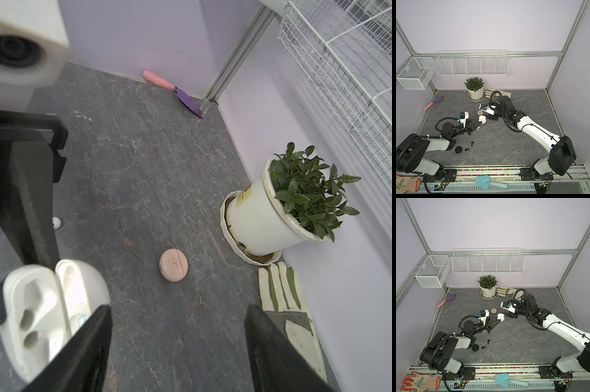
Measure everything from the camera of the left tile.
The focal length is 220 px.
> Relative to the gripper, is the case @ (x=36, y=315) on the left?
Yes.
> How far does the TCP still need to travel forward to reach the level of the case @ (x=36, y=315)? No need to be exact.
5 mm.
